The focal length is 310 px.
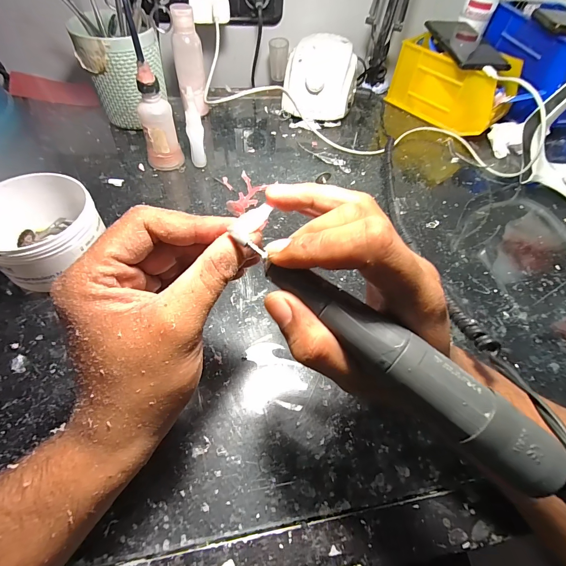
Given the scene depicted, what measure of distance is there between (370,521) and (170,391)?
16.3 centimetres

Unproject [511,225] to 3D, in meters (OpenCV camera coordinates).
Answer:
(0.344, -0.086, 0.472)

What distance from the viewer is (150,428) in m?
0.155

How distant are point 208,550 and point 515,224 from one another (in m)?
0.541

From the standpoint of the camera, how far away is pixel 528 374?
0.896 feet

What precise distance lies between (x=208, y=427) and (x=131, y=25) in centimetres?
35.0

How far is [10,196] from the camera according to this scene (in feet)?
0.911

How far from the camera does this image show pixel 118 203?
350 mm

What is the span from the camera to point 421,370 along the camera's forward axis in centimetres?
12.8

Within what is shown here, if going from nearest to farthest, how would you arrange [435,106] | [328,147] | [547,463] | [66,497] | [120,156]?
[547,463] → [66,497] → [120,156] → [328,147] → [435,106]

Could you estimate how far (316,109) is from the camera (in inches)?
18.28

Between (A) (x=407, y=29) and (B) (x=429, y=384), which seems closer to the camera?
(B) (x=429, y=384)

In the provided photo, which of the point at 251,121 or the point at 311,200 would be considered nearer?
the point at 311,200

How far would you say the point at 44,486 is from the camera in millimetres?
140

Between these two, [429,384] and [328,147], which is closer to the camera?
[429,384]

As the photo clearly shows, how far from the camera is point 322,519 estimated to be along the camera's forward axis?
20.7 cm

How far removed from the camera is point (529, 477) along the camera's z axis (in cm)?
11.8

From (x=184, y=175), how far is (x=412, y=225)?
0.284 metres

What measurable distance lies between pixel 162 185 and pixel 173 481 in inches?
12.18

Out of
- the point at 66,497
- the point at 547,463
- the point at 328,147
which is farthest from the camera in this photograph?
the point at 328,147

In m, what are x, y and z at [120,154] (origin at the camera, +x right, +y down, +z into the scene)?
(-0.209, -0.166, 0.405)

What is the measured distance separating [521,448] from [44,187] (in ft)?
1.316

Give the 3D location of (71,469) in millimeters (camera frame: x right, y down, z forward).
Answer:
(-97, 86, 144)
